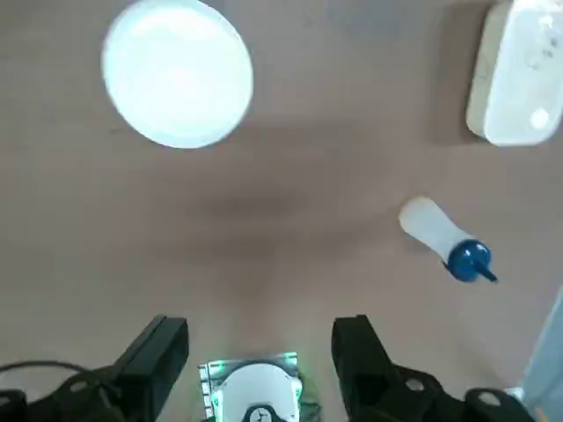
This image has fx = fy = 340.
point (442, 342) camera range (mm) = 745
point (10, 208) z-depth (mm) = 489
point (124, 221) camera range (mm) = 522
nearest to cam (point (253, 273)|point (111, 48)) = point (111, 48)
